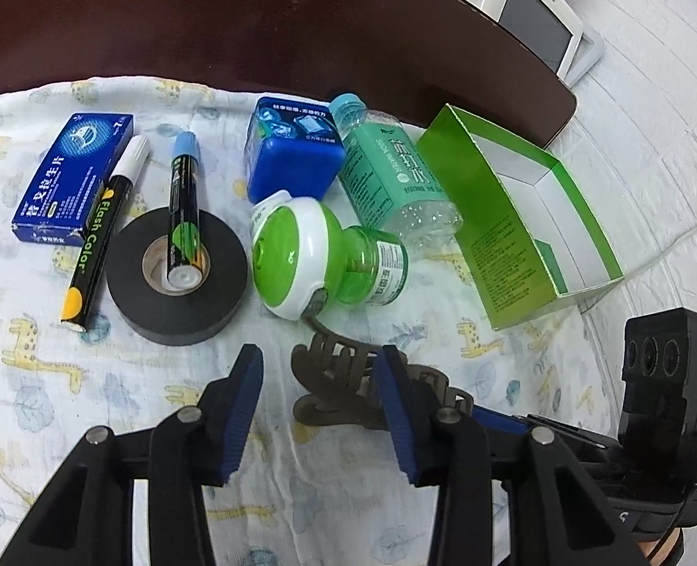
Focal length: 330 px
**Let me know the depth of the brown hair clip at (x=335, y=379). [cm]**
Depth: 13cm.

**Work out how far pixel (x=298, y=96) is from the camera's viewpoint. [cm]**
Around 25cm.

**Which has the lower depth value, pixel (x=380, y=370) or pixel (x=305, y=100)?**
Pixel (x=380, y=370) is nearer the lens.

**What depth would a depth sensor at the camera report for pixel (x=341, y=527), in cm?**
13cm, roughly.

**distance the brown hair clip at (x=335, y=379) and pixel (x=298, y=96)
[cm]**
Roughly 24cm.

